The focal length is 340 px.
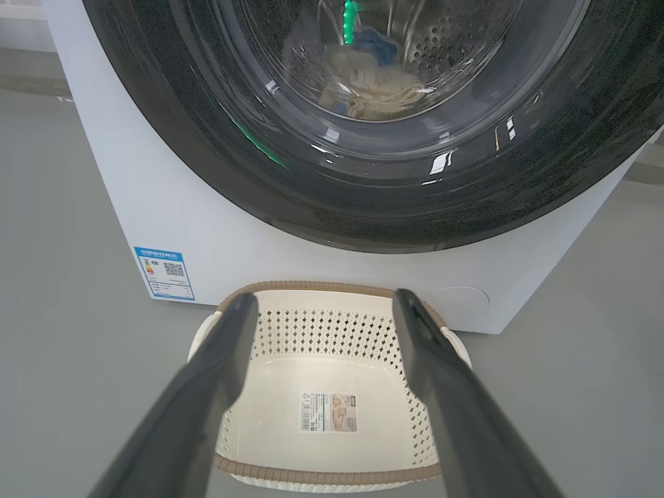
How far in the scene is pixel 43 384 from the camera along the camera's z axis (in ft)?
1.449

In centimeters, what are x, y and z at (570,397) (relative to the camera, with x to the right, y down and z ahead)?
(37.2, 23.2, 52.2)

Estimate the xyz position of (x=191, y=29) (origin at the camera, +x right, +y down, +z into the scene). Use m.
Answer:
(-0.118, -0.184, 0.275)

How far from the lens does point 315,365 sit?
1.668 feet

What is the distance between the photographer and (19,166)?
73.7 cm

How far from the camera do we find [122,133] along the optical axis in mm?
344

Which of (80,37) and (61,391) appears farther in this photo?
(61,391)

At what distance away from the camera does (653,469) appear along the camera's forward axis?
45.0 centimetres

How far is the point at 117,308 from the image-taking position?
21.27 inches

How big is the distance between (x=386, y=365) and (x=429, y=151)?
1.051ft

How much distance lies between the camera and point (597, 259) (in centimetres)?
79.9

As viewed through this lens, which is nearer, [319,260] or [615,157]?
[615,157]

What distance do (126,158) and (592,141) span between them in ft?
1.520

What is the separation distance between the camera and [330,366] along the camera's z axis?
50.9 cm

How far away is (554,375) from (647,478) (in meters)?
0.166

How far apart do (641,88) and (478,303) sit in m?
0.336

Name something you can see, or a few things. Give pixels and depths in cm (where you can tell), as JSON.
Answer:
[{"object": "white washing machine", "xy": [121, 208]}, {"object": "blue label", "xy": [164, 272], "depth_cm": 49.7}]

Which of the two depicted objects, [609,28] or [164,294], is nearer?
[609,28]
